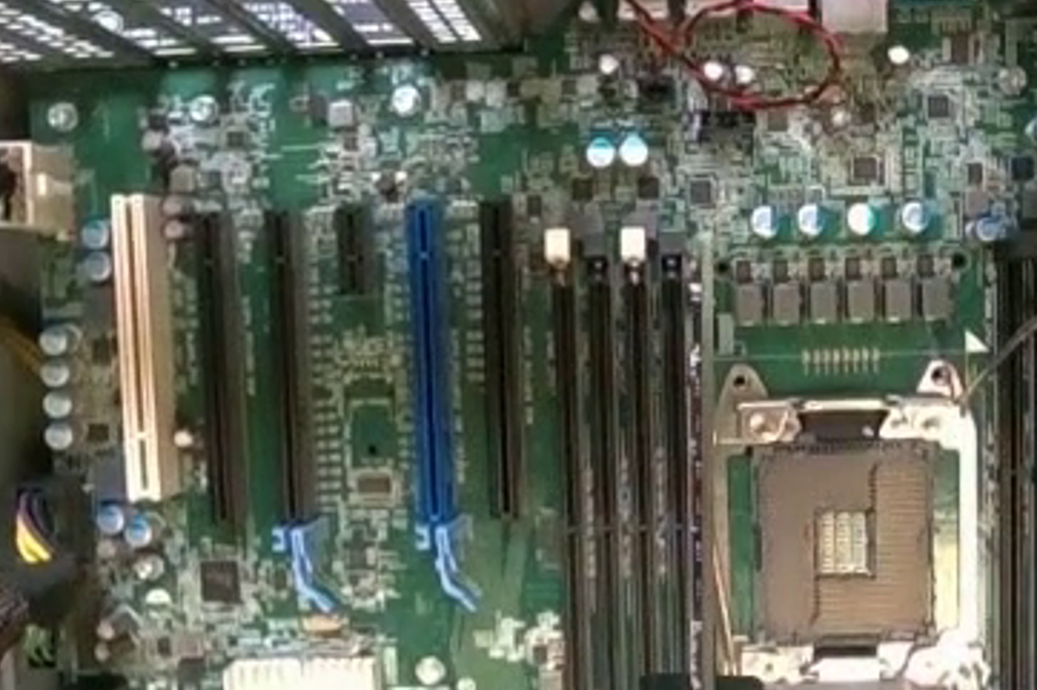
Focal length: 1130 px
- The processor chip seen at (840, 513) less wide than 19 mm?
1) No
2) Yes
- 1
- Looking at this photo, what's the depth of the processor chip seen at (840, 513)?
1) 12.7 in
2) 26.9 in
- 1
